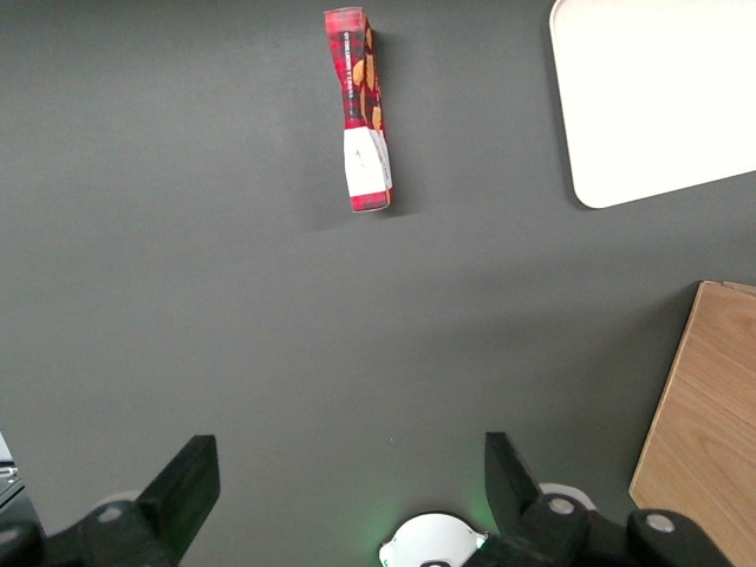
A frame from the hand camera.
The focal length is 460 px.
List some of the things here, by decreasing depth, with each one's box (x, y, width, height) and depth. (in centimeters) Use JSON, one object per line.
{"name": "white tray", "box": [550, 0, 206, 208], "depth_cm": 57.2}
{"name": "red plaid snack package", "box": [325, 7, 68, 206], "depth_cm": 46.9}

